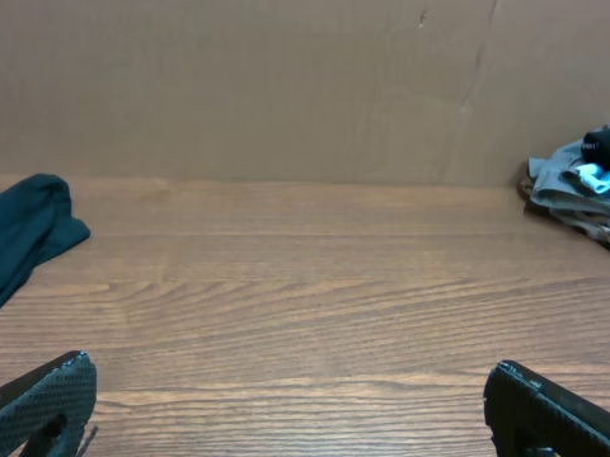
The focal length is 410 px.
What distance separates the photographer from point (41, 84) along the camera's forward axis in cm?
49.8

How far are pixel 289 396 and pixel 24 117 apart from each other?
1.606 ft

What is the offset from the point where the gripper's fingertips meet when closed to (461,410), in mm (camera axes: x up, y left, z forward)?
(-98, -117, 205)

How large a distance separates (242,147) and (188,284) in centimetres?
26.2

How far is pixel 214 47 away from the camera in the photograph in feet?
1.676

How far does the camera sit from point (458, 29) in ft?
1.817

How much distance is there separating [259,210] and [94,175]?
9.69 inches

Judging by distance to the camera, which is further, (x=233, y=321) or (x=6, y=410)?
(x=233, y=321)

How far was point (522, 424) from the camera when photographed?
0.272ft

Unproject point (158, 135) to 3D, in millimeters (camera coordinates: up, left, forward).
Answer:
(127, 201, 558)

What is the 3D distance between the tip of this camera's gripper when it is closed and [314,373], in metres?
0.232

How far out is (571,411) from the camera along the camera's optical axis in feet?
0.229

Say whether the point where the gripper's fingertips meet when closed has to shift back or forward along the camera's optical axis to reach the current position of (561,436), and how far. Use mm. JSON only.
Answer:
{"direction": "back", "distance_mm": 24}

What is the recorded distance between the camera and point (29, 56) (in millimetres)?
479

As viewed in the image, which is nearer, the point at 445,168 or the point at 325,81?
the point at 325,81

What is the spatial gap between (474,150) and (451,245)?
0.227 meters

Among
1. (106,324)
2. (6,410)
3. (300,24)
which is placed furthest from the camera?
(300,24)

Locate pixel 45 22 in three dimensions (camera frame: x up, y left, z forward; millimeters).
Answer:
(238, 299, 463)

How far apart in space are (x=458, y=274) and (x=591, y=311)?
133 mm

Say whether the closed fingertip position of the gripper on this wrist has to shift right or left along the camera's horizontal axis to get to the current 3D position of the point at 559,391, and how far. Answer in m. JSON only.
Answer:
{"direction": "right", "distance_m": 0.050}

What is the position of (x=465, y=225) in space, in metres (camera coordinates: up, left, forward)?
(0.004, -0.218, 0.565)

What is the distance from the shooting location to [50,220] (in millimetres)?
424

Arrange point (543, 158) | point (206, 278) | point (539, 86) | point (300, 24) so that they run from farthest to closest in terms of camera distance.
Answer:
point (543, 158), point (539, 86), point (300, 24), point (206, 278)

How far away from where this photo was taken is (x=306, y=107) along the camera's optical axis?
0.574 m

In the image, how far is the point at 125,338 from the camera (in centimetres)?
32.2

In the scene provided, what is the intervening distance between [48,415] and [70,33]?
1.734 ft
